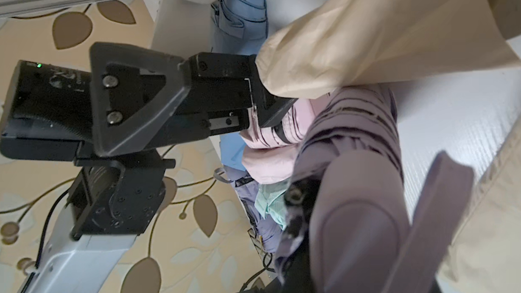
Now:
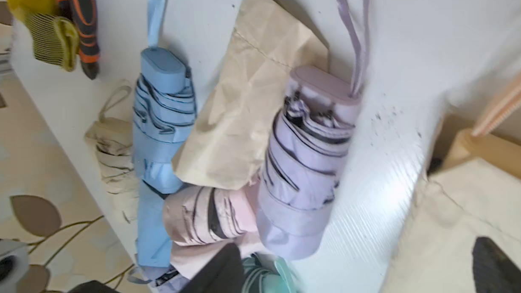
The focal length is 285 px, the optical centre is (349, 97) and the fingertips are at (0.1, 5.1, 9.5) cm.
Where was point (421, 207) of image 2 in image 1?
out of view
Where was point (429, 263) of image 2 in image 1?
out of view
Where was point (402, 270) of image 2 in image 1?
[498, 197]
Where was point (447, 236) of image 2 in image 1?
out of view
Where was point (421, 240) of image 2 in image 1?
out of view
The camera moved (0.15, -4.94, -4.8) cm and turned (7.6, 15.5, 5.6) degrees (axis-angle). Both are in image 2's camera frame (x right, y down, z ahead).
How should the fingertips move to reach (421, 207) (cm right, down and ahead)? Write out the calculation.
Same point in image 1: out of view, so can't triangulate
Depth ≈ 16.3 cm
Right of the camera ≈ 4.1 cm
Down from the camera ≈ 5.9 cm
From the fingertips = (right, down, depth) - fingertips = (4.1, 5.9, 16.3) - (0.1, 5.1, 9.5) = (4.0, 0.8, 6.8) cm
Between the fingers? no
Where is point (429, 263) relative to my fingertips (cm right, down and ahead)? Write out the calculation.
Same point in image 1: out of view, so can't triangulate
Depth ≈ 16.9 cm
Right of the camera ≈ 4.7 cm
Down from the camera ≈ 9.1 cm
From the fingertips = (right, down, depth) - fingertips = (4.7, 9.1, 16.9) - (0.1, 5.1, 9.5) = (4.6, 4.0, 7.4) cm
Between the fingers? no
